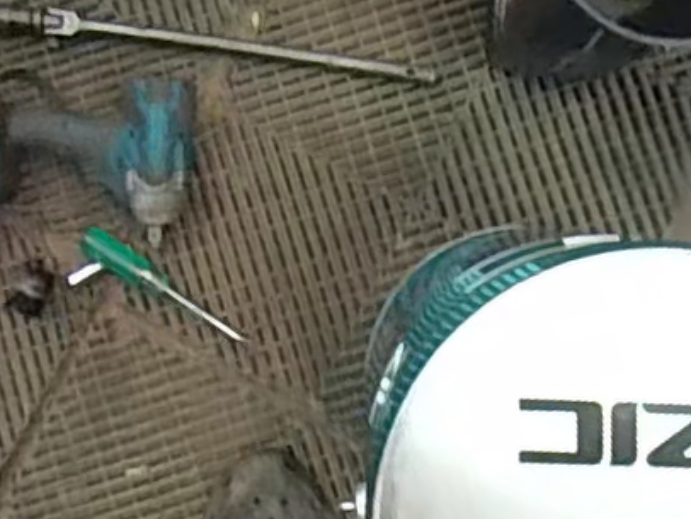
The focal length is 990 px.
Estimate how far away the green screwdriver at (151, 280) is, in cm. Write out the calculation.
Edges: (66, 279), (246, 339)
Physical span across the view ≈ 17.2 cm
Span in pixels = √((246 − 66)² + (339 − 279)²) = 190 px
Distance = focal length × physical span / span in pixels = 990 × 17.2 / 190 = 89.6 cm
